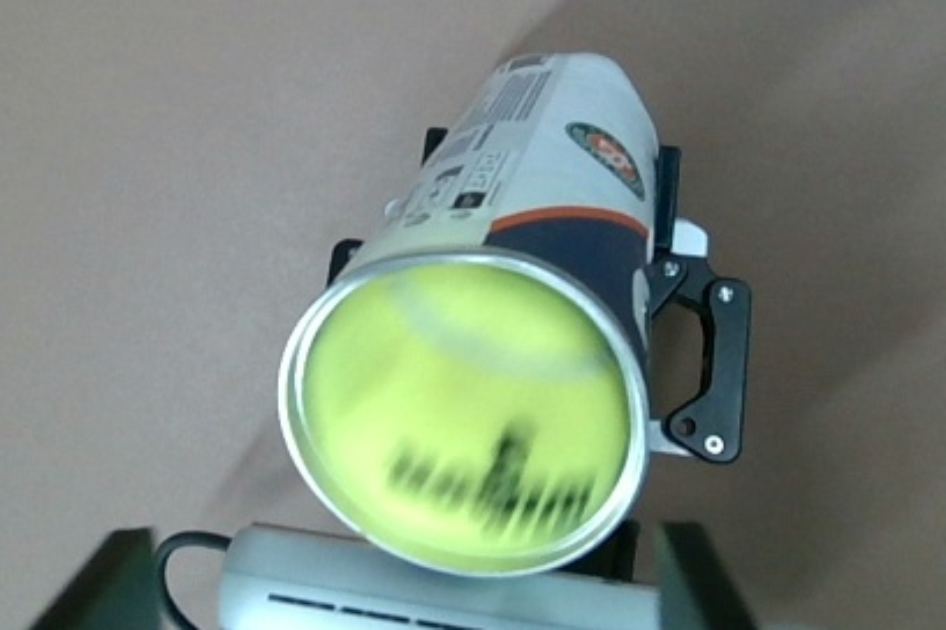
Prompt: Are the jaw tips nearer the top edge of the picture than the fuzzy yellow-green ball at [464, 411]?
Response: no

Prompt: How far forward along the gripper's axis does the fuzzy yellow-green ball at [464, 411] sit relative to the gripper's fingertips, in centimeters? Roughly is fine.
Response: 3

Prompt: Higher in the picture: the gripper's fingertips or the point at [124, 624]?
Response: the gripper's fingertips

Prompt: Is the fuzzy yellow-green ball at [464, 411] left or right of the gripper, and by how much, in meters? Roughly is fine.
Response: right 0.01

